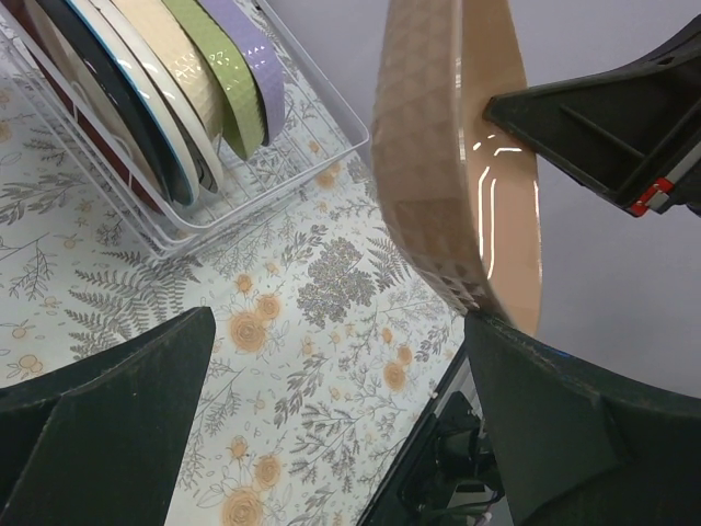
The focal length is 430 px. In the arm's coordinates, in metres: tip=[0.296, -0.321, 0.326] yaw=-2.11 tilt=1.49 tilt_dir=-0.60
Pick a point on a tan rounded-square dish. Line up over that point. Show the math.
Tan rounded-square dish: at (456, 181)
Where the gripper would land: (338, 318)
Offset right in the image ≈ -0.015 m, after correcting for the viewing angle (in raw pixels, the point is right of the landing spot)
Offset up in the image ≈ 0.007 m
Image right, in the arm's axes = (cos(yaw), sin(yaw)) = (cos(-2.11), sin(-2.11)) = (-0.513, -0.858)
Image up, in the arm's axes = (-sin(yaw), cos(yaw)) = (0.858, -0.513)
Move = offset right * image right + offset up * image up = -0.015 * (-0.513, -0.858) + 0.007 * (0.858, -0.513) = (0.014, 0.009) m
Goal = tip + move = (0.296, -0.321) + (0.014, 0.009) = (0.310, -0.312) m
Length of the move = sqrt(0.014^2 + 0.009^2) = 0.017 m
Already lined up (within 0.02 m)? 0.017 < 0.02, so yes
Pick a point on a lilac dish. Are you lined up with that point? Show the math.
Lilac dish: at (249, 38)
Where the gripper would land: (338, 318)
Offset right in the image ≈ -0.027 m
Offset up in the image ≈ 0.289 m
Image right, in the arm's axes = (cos(yaw), sin(yaw)) = (cos(-2.11), sin(-2.11)) = (-0.513, -0.858)
Image up, in the arm's axes = (-sin(yaw), cos(yaw)) = (0.858, -0.513)
Move = offset right * image right + offset up * image up = -0.027 * (-0.513, -0.858) + 0.289 * (0.858, -0.513) = (0.262, -0.125) m
Goal = tip + move = (0.296, -0.321) + (0.262, -0.125) = (0.558, -0.446) m
Length of the move = sqrt(0.262^2 + (-0.125)^2) = 0.290 m
Lined up (within 0.02 m)? 0.290 >= 0.02, so no
